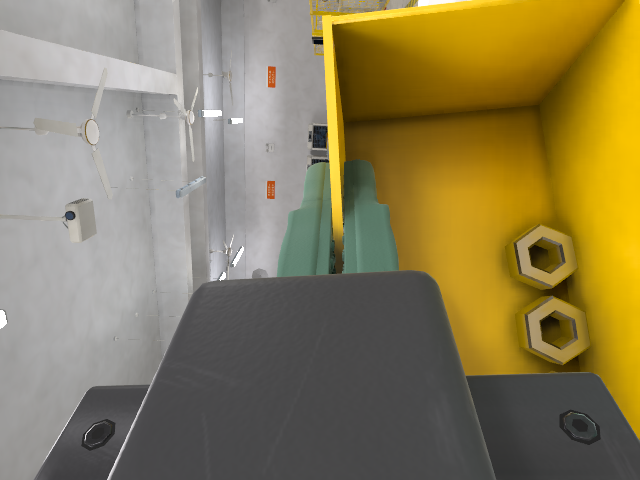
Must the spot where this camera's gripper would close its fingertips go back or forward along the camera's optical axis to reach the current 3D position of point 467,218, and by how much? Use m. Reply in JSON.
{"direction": "forward", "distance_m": 0.024}

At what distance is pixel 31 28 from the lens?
4147mm

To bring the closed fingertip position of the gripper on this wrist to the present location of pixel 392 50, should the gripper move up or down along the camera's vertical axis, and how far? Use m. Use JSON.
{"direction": "up", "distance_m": 0.046}

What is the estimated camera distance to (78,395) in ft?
17.431

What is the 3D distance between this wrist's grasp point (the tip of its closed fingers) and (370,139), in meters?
0.047

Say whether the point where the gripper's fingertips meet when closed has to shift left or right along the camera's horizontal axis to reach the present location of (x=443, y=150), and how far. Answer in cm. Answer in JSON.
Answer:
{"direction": "right", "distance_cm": 5.1}

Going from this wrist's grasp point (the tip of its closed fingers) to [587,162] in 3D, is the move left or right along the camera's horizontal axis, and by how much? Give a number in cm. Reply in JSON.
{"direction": "right", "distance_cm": 9.5}

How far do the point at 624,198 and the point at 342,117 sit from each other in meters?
0.116

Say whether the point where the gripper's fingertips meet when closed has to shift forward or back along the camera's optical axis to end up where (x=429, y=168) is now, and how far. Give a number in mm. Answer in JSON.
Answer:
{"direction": "forward", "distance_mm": 30}

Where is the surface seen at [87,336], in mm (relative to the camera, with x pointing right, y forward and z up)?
(-3102, 5462, -1287)

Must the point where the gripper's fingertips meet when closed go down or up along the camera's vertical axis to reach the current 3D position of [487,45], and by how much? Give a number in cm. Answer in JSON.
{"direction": "up", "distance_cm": 4.7}

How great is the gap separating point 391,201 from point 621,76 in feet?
0.315

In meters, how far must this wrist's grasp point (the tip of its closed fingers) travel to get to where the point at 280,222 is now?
13.520

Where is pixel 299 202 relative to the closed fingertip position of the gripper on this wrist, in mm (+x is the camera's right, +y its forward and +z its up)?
(-680, 13239, 1203)

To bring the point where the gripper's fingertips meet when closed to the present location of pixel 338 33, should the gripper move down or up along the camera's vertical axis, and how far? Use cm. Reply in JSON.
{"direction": "up", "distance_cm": 4.7}

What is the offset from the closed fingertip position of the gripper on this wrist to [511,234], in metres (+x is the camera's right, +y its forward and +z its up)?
(0.079, 0.020, -0.022)

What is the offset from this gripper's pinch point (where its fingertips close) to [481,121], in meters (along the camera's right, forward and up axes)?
(0.070, 0.031, 0.033)

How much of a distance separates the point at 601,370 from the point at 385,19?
0.152 meters

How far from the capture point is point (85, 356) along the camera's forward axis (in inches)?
214.02

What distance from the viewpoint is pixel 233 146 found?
12.807 metres
